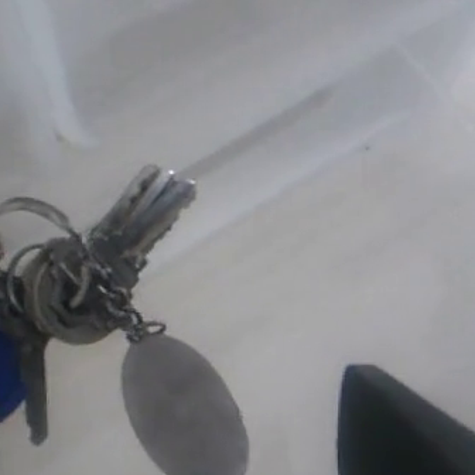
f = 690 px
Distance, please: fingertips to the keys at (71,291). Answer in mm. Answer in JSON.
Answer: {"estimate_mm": 57}
